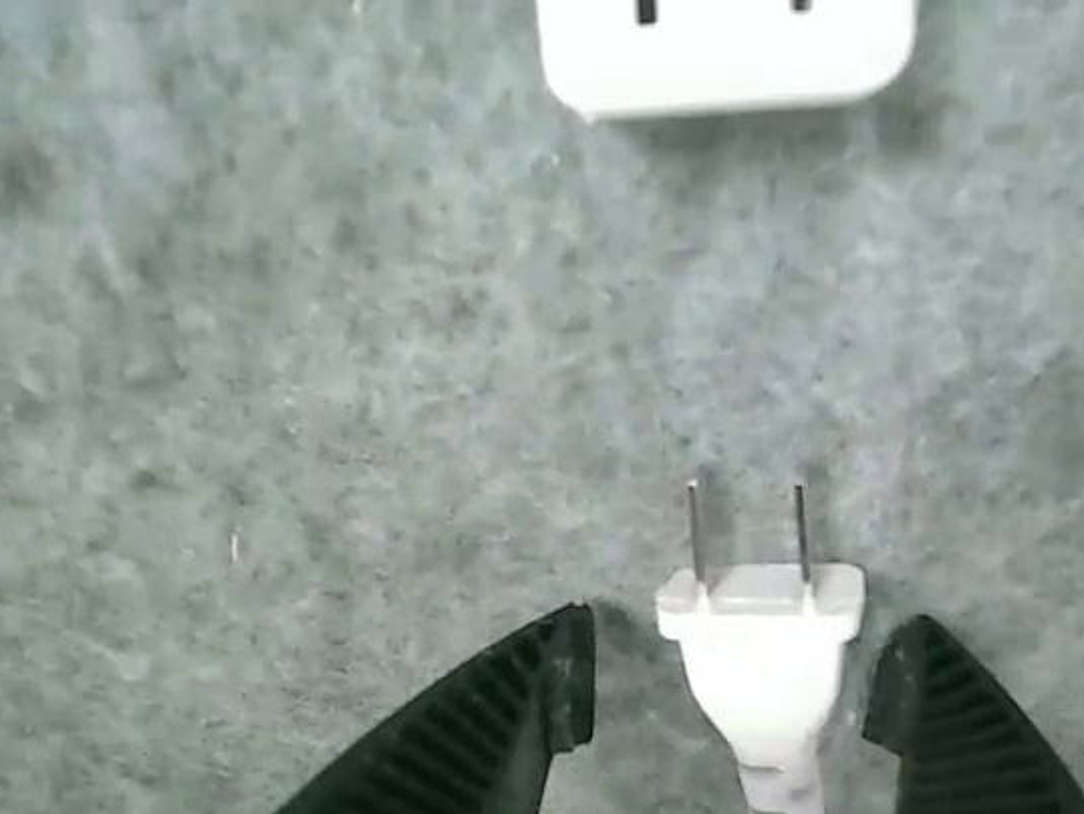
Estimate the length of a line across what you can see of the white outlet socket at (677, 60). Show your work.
Physical span ≈ 3.0 cm
Opposite edges: (543, 60), (907, 60)
Span in the image = 907 - 543 = 364 px
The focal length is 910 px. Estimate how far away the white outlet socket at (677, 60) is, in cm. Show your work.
Depth = focal length * physical span / span in the image = 910 * 3.0 / 364 = 7.5 cm
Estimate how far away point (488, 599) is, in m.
0.125
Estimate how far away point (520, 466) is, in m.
0.116
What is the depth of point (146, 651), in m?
0.134
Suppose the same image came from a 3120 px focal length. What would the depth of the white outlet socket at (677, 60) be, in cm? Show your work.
Depth = focal length * physical span / span in the image = 3120 * 3.0 / 364 = 25.7 cm
